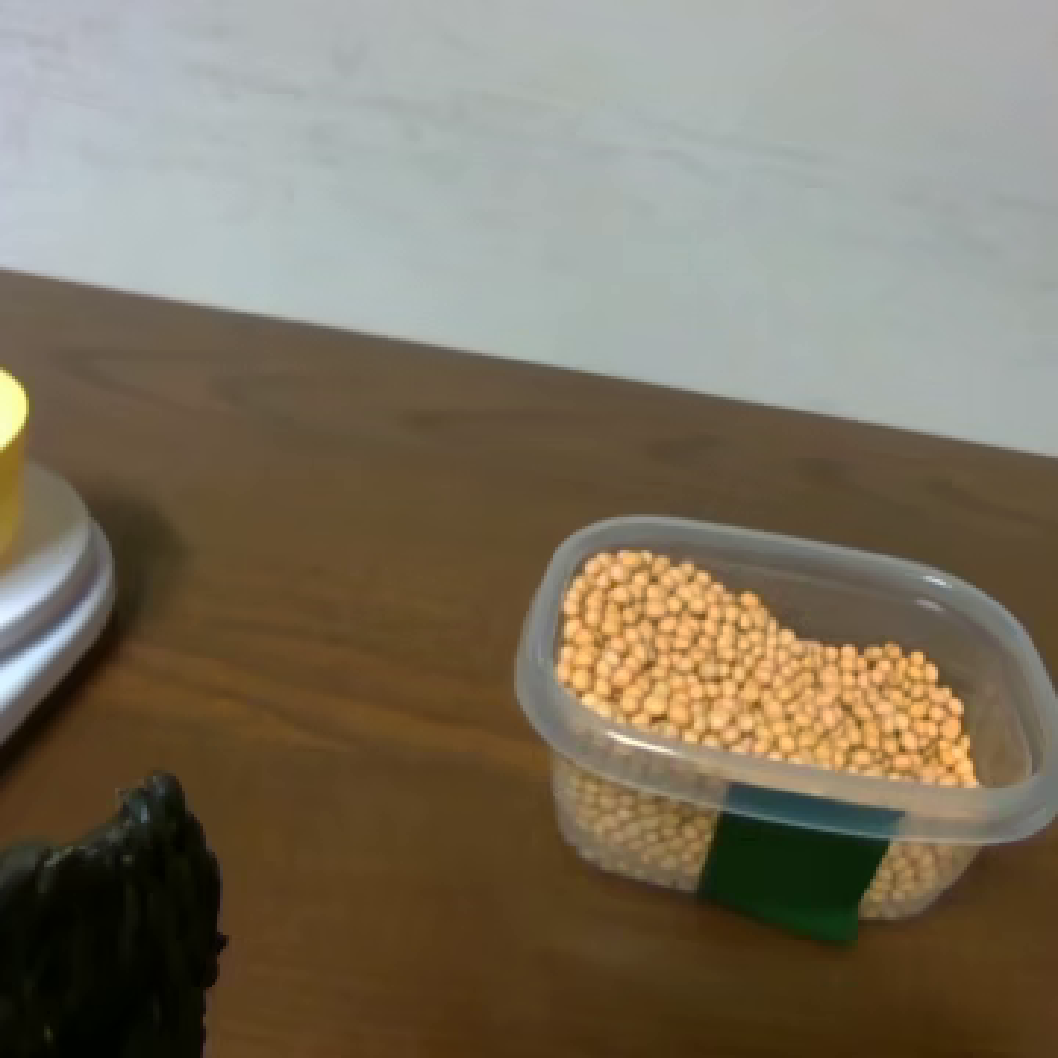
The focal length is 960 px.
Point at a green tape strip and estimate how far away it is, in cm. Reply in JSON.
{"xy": [783, 871], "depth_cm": 26.7}
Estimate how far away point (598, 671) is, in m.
0.267
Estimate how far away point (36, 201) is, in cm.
57.9
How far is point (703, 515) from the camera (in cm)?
48.5
